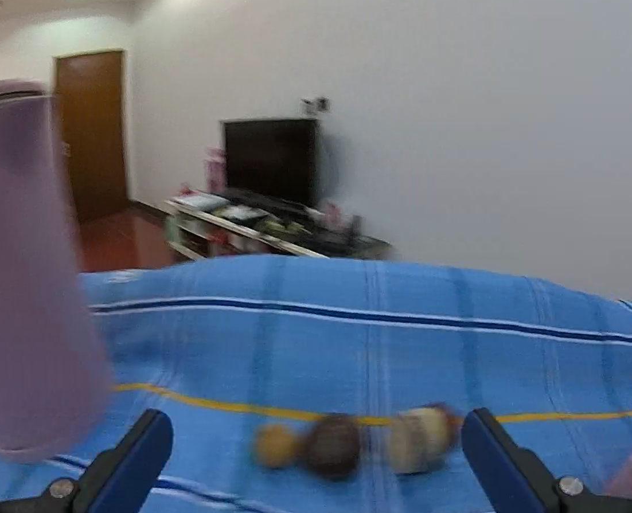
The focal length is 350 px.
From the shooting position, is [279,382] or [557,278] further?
[557,278]

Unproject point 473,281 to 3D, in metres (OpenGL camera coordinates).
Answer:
(0.134, -0.018, -0.278)

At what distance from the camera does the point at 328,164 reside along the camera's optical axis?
68.12 inches

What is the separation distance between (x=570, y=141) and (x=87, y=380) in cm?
137.4

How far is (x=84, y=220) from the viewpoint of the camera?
3465 mm

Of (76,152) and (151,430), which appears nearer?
(151,430)

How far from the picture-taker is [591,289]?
0.980 m

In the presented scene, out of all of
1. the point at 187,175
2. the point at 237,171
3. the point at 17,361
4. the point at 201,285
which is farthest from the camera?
the point at 187,175

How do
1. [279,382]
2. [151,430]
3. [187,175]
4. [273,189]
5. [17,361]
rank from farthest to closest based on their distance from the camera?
[187,175]
[273,189]
[279,382]
[17,361]
[151,430]

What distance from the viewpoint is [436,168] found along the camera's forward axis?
53.10 inches

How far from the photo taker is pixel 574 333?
246 millimetres

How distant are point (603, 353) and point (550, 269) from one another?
105.0 cm

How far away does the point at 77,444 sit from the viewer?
16.7 cm

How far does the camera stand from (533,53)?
0.936 metres

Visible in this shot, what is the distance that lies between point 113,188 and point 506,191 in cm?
404.4

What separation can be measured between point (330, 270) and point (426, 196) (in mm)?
1240

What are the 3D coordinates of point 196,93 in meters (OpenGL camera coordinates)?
(-0.924, 1.318, -2.456)

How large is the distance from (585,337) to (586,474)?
0.442 ft

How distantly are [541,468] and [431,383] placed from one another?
16.9 cm

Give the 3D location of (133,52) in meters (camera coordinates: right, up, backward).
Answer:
(-2.099, 2.510, -3.228)

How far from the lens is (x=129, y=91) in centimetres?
342.6

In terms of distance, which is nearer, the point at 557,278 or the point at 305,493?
the point at 305,493

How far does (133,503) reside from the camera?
0.065 metres
